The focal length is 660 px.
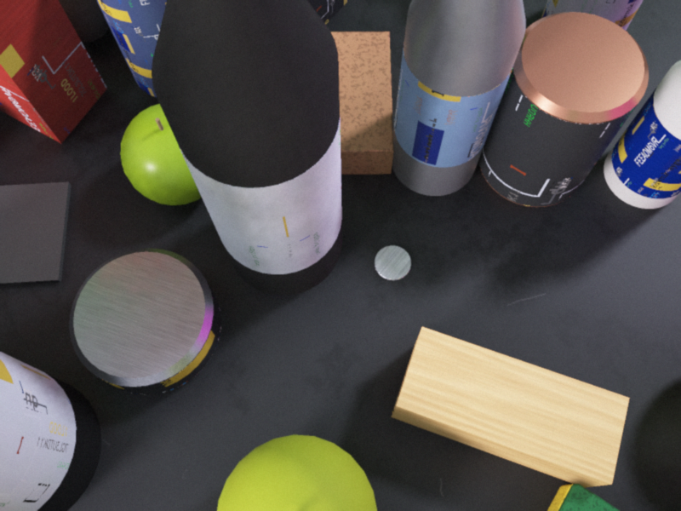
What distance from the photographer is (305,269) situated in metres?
0.393

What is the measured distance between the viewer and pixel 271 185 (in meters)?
0.287

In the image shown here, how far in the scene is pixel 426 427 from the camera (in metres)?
0.385

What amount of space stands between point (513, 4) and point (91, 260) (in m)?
0.302

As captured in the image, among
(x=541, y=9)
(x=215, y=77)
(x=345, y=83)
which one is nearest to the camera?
(x=215, y=77)

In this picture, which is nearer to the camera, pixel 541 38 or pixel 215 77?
pixel 215 77

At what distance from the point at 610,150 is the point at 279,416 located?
292 mm

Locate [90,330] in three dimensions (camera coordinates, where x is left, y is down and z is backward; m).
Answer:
(0.145, 0.044, -0.383)

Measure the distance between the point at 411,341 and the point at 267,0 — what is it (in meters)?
0.249

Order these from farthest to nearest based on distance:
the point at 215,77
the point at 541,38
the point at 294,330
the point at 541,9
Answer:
the point at 541,9 > the point at 294,330 > the point at 541,38 > the point at 215,77

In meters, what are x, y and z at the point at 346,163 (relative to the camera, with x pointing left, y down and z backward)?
(-0.004, -0.062, -0.445)

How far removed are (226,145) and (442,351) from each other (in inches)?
7.08

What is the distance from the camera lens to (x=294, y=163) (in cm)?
27.8

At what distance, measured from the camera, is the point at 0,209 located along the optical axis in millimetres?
446

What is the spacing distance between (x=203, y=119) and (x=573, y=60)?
0.712 feet

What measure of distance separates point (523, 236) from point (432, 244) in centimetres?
6.2

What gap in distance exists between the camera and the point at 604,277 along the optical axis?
0.429 meters

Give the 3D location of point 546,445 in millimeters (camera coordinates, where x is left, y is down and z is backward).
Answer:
(-109, 101, -350)

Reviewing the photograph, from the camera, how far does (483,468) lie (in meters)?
0.387

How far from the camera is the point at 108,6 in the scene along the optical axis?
1.295 ft

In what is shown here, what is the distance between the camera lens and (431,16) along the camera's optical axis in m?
0.315

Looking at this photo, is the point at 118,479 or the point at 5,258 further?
the point at 5,258
